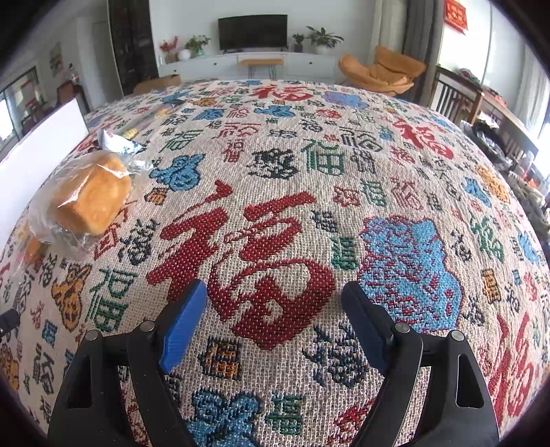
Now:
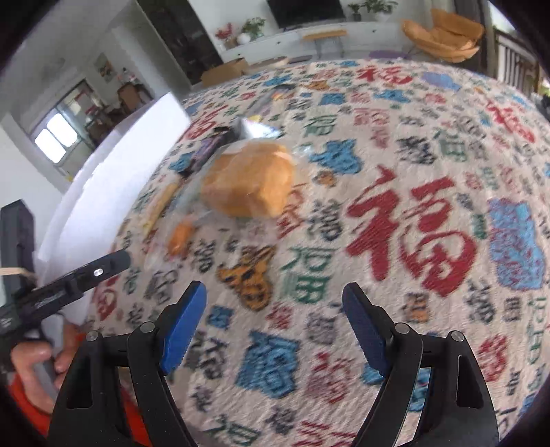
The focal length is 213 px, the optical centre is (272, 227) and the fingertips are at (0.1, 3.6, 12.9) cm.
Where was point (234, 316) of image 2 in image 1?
[57, 334]
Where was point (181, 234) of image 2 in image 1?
[34, 246]
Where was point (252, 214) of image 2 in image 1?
[71, 229]
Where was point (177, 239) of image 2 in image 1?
[30, 251]
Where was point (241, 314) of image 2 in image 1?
[61, 332]
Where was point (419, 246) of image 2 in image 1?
[238, 277]
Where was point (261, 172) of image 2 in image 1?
[81, 185]
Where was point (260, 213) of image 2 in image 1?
[78, 228]
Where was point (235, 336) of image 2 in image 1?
[58, 354]
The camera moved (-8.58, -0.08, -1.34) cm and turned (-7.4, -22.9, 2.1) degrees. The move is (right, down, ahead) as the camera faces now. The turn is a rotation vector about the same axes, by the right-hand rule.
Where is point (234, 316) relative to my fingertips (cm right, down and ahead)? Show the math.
Match in image 1: (57, 334)
Lens distortion: too large to triangulate
Depth ≈ 16.2 cm
Right of the camera ≈ -3.1 cm
Down from the camera ≈ 7.3 cm
Offset = (right, down, depth) - fingertips = (-3.1, 7.3, 16.2) - (0.1, 3.6, 12.9) = (-3.2, 3.7, 3.3) cm
Would the fingertips close on that exact spot? no
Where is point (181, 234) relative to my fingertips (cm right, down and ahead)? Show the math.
Match in image 1: (34, 246)
Lens distortion: too large to triangulate
Depth ≈ 20.7 cm
Right of the camera ≈ -9.4 cm
Down from the camera ≈ 0.7 cm
Offset = (right, down, depth) - fingertips = (-9.4, 0.7, 20.7) - (0.1, 3.6, 12.9) = (-9.5, -2.9, 7.8) cm
Would the fingertips close on that exact spot? no
